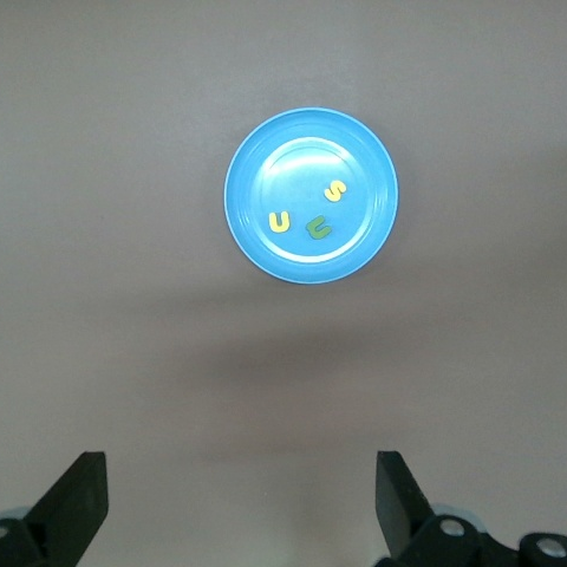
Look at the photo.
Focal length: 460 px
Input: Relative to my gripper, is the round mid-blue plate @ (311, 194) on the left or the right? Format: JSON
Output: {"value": "right"}
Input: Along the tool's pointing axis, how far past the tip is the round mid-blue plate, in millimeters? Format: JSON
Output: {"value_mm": 387}
